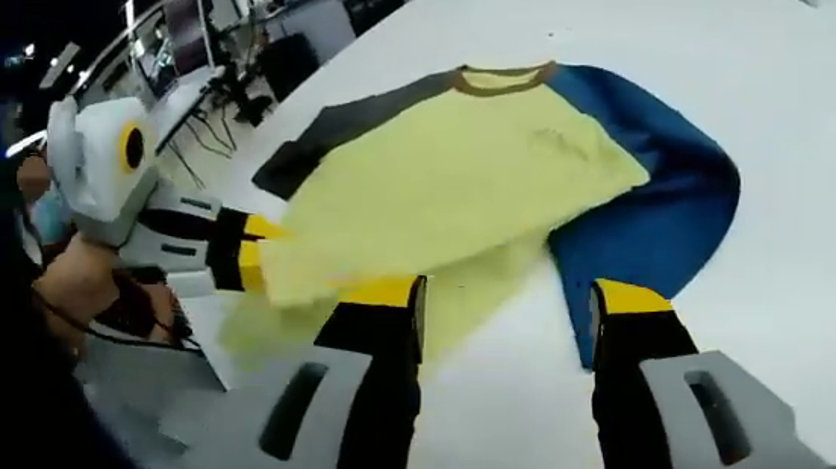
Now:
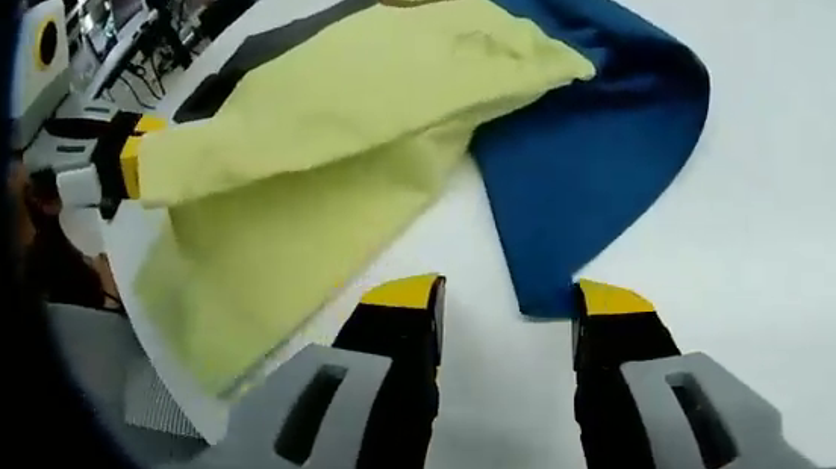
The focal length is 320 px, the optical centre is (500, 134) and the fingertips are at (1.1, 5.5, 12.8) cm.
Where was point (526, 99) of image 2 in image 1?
[594, 204]
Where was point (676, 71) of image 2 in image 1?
[714, 171]
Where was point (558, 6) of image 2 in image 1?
[616, 105]
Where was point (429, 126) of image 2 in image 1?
[511, 237]
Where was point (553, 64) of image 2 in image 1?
[615, 170]
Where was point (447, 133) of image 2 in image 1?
[526, 238]
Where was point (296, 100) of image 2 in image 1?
[386, 188]
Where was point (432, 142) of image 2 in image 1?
[513, 246]
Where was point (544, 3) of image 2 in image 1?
[605, 100]
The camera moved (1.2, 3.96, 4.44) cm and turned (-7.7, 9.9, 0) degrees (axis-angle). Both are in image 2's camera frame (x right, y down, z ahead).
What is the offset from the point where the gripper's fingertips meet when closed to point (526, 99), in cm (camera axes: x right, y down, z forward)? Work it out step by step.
In image 1: (594, 204)
Lens distortion: too large to triangulate
Estimated depth ≈ 18.2 cm
Right of the camera = (x − centre x) × depth ÷ focal length = (526 − 500) × 18.2 ÷ 320 = 1.5 cm
Down from the camera = (y − centre y) × depth ÷ focal length = (99 − 134) × 18.2 ÷ 320 = -2.0 cm
Offset = (right, down, depth) − fingertips = (1.5, -2.0, 18.2) − (1.1, 5.5, 12.8) = (0.4, -7.5, 5.4) cm
Between the fingers? no
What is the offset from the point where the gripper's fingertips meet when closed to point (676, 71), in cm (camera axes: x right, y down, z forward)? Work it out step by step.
In image 1: (714, 171)
Lens distortion: too large to triangulate
Estimated depth ≈ 17.4 cm
Right of the camera ≈ 10.8 cm
Down from the camera ≈ -3.9 cm
Offset = (right, down, depth) − fingertips = (10.8, -3.9, 17.4) − (1.1, 5.5, 12.8) = (9.7, -9.4, 4.6) cm
Between the fingers? no
